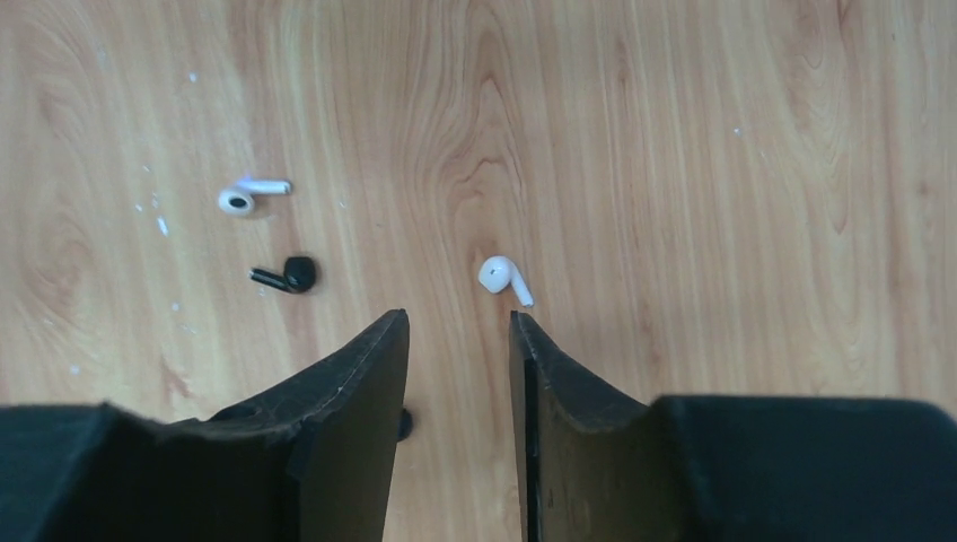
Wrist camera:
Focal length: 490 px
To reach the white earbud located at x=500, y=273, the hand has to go right.
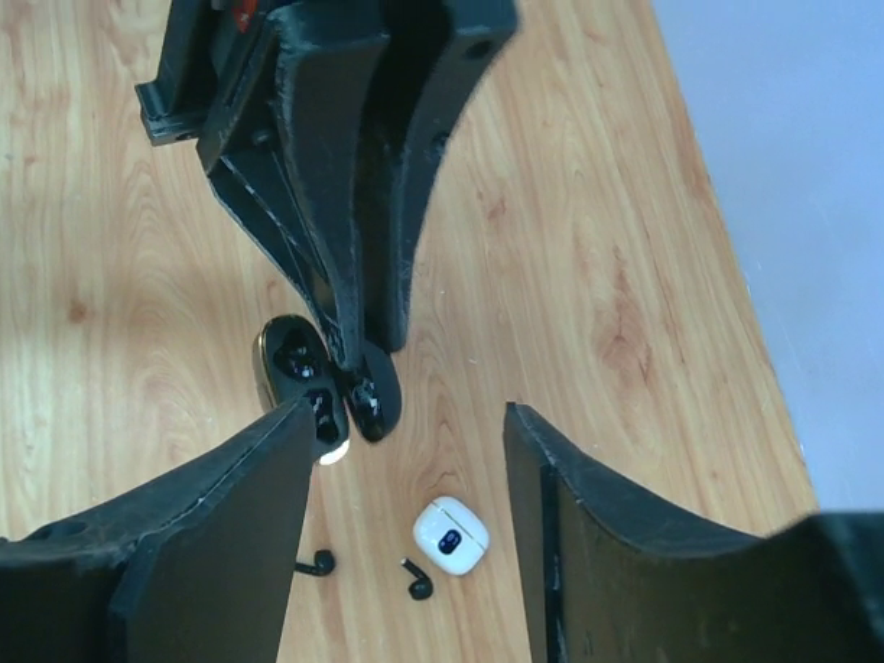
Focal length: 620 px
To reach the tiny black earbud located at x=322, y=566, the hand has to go left.
